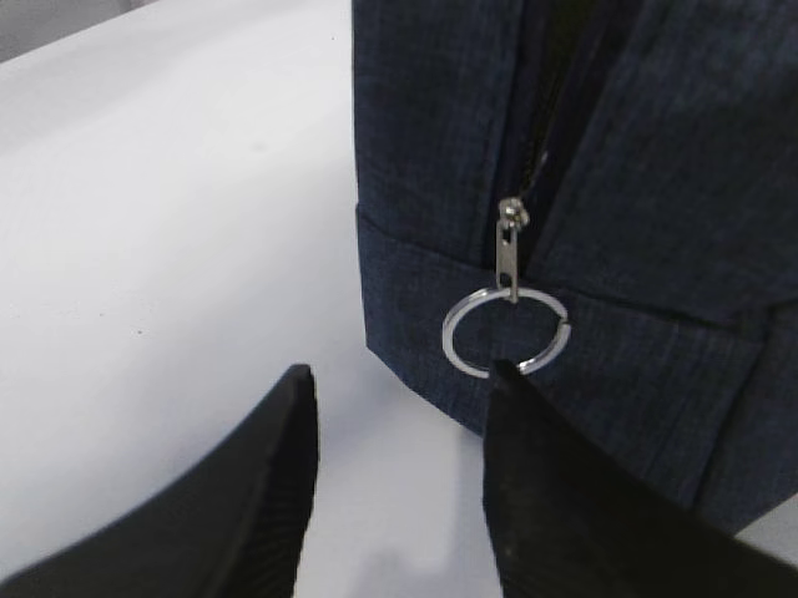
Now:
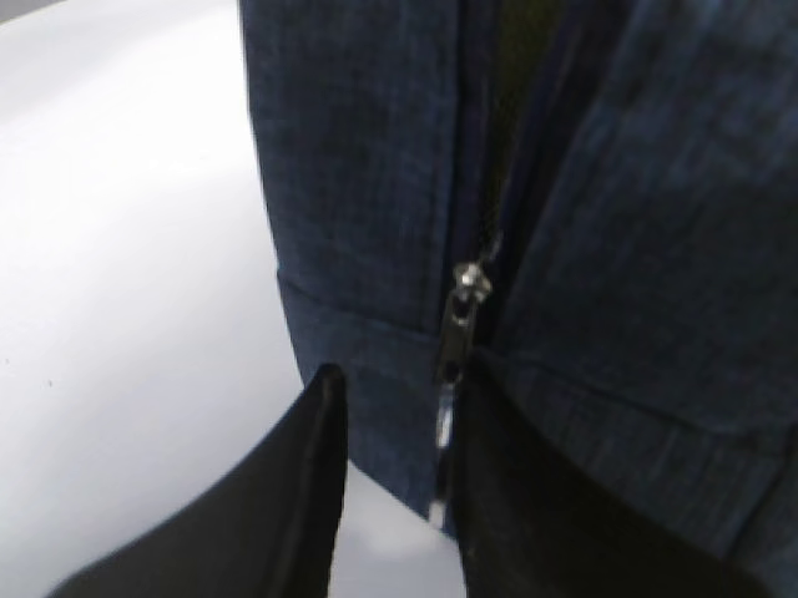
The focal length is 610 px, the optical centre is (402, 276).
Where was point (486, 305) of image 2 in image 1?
[524, 234]
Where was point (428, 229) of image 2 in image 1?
[481, 170]
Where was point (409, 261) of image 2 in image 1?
[465, 197]
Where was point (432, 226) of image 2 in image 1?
[484, 166]
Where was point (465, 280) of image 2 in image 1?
[508, 211]
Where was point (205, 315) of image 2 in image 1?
[272, 285]
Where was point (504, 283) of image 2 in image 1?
[542, 210]
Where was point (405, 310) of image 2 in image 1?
[461, 240]
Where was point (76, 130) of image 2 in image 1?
[147, 132]
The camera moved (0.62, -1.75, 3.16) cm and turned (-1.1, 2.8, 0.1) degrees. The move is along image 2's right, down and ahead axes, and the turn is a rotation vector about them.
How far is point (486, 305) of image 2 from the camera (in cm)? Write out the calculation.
Match in image 1: (524, 234)
Lens distortion: small
Without the rotation = (524, 234) rotated by (1.1, -2.8, -0.1) degrees = (493, 222)
Parallax in y = 222 - 305 = -83 px
Pixels from centre = 222 - 276 = -54 px
Depth = (focal length * move down - pixels from centre * move ahead) / parallax = (610 * (-1.75) - (-54) * 3.16) / (-83) = (-1067.5 - (-170.64)) / (-83) = -896.86 / (-83) = 10.8 cm
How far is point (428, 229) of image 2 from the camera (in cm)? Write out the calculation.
Match in image 1: (481, 170)
Lens distortion: small
Without the rotation = (481, 170) rotated by (1.1, -2.8, -0.1) degrees = (451, 158)
Parallax in y = 158 - 229 = -71 px
Pixels from centre = 158 - 276 = -118 px
Depth = (focal length * move down - pixels from centre * move ahead) / parallax = (610 * (-1.75) - (-118) * 3.16) / (-71) = (-1067.5 - (-372.88)) / (-71) = -694.62 / (-71) = 9.8 cm
